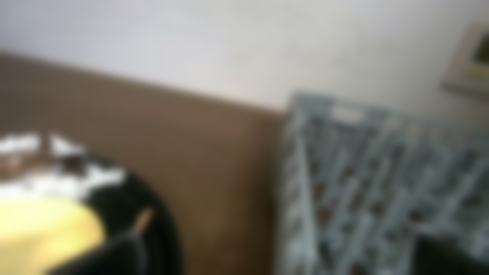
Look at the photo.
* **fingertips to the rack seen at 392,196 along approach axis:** 16.8 centimetres.
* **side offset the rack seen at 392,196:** 11.8 centimetres to the right.
